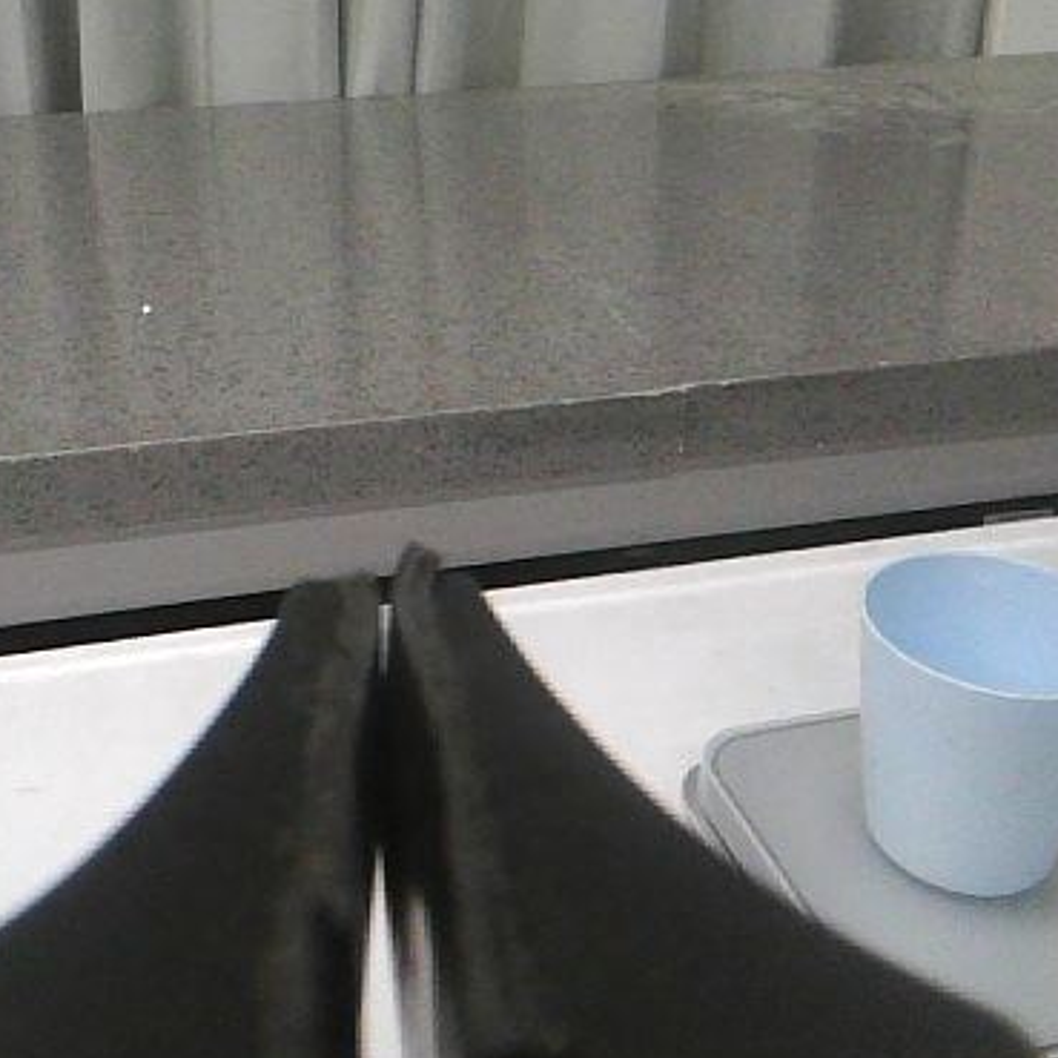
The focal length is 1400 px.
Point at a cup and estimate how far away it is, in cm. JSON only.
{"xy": [999, 663], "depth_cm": 44.7}
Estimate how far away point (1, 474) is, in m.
0.584
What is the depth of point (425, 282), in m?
0.760
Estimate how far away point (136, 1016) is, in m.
0.061
